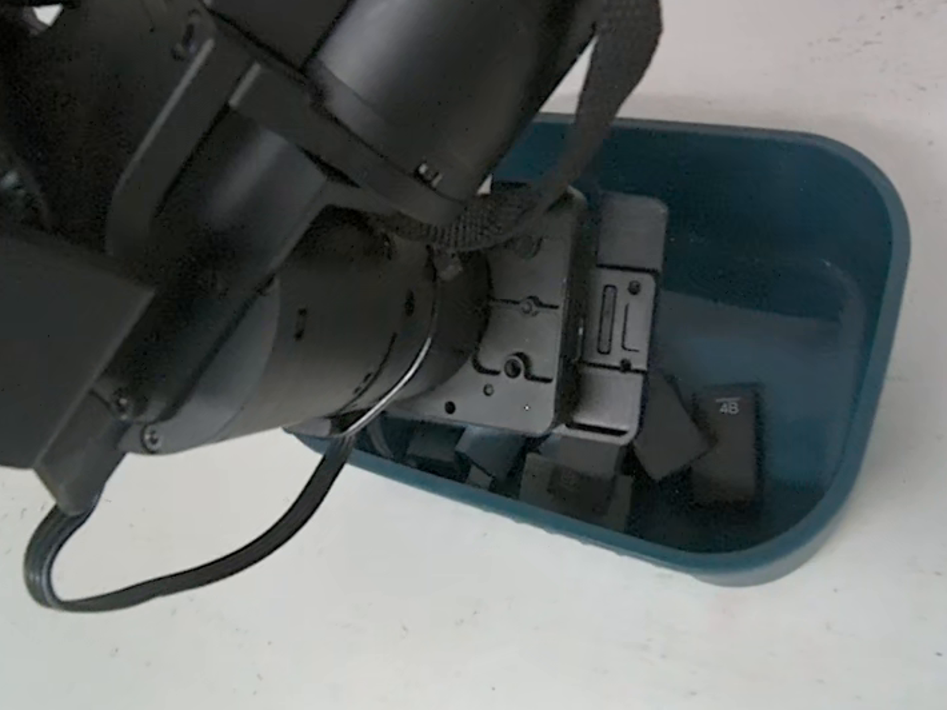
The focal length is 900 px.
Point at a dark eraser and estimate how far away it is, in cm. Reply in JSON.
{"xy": [728, 406], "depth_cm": 36.3}
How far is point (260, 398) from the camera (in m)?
0.18
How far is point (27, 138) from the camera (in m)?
0.13
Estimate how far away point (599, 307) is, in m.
0.28
